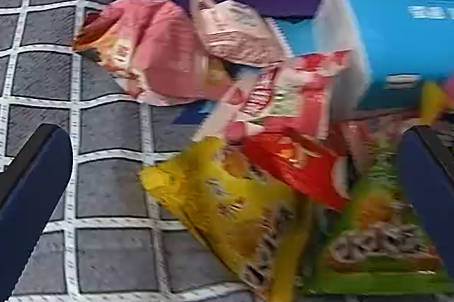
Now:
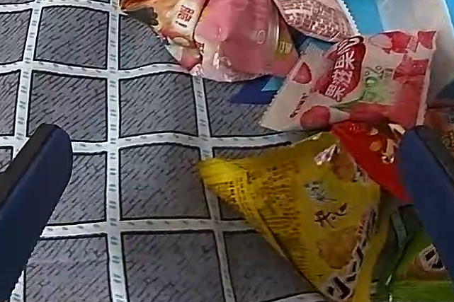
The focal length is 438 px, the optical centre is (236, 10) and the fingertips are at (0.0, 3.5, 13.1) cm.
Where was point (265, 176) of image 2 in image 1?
[181, 178]
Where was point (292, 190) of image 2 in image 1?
[200, 187]
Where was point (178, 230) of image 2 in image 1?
[122, 227]
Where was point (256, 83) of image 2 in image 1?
[194, 106]
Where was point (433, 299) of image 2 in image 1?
[356, 290]
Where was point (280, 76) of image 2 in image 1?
[214, 99]
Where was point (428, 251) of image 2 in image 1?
[338, 244]
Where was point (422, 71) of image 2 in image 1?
[324, 86]
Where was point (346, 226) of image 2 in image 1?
[248, 218]
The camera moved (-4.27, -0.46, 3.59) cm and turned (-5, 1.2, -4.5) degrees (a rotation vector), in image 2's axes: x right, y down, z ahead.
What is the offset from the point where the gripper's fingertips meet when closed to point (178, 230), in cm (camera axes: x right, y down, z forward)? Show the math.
In image 1: (122, 227)
Lens distortion: too large to triangulate
Depth ≈ 15.8 cm
Right of the camera ≈ -2.3 cm
Down from the camera ≈ 8.8 cm
Offset = (right, down, depth) − fingertips = (-2.3, 8.8, 15.8) − (0.0, 3.5, 13.1) = (-2.3, 5.3, 2.7) cm
Between the fingers? no
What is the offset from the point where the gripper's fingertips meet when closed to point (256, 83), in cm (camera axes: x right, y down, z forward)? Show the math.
In image 1: (194, 106)
Lens distortion: small
Corrected for the turn = (194, 106) rotated by (5, -1.2, 4.5) degrees = (180, 63)
Shift in x = 180 − 256 = -76 px
Pixels from centre = 180 − 236 = -56 px
Depth = (focal length × move right − pixels from centre × move ahead) ÷ shift = (438 × (-4.27) − (-56) × 3.59) ÷ (-76) = (-1870.26 − (-201.04)) ÷ (-76) = -1669.22 ÷ (-76) = 22.0 cm
Right of the camera = (x − centre x) × depth ÷ focal length = (256 − 236) × 22.0 ÷ 438 = 1.0 cm
Down from the camera = (y − centre y) × depth ÷ focal length = (83 − 10) × 22.0 ÷ 438 = 3.7 cm
Offset = (right, down, depth) − fingertips = (1.0, 3.7, 22.0) − (0.0, 3.5, 13.1) = (1.0, 0.2, 8.9) cm
Between the fingers? no
